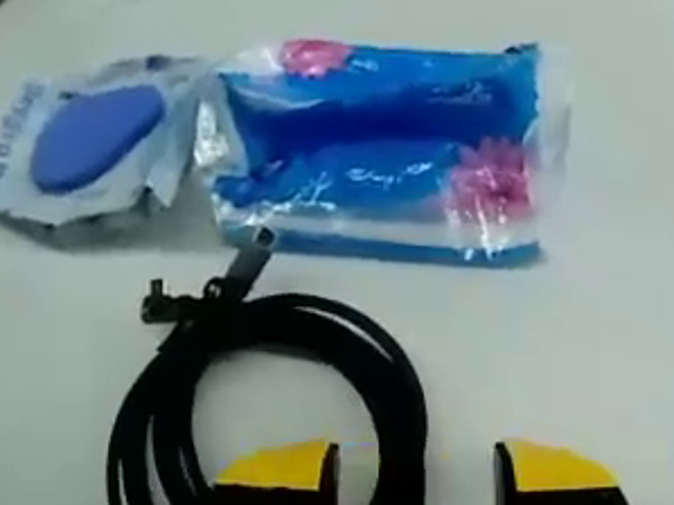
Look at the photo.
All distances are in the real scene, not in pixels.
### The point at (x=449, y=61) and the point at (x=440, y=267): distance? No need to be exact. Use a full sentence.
The real-world distance between the point at (x=449, y=61) and the point at (x=440, y=267) is approximately 10 cm.

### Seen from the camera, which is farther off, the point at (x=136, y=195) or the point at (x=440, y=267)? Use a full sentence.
Comparing the point at (x=136, y=195) with the point at (x=440, y=267), the object at greater depth is the point at (x=136, y=195).

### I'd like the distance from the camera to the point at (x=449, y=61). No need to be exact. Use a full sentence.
The point at (x=449, y=61) sits 20 cm from the camera.

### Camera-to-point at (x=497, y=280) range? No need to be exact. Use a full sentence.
The point at (x=497, y=280) is at a depth of 15 cm.

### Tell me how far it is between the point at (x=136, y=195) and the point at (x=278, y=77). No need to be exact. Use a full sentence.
The estimated distance from the point at (x=278, y=77) to the point at (x=136, y=195) is 8 cm.

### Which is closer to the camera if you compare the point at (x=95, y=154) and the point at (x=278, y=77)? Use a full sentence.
Between the point at (x=95, y=154) and the point at (x=278, y=77), the one that comes first in depth is the point at (x=278, y=77).

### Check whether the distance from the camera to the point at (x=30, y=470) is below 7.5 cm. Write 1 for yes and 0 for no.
0

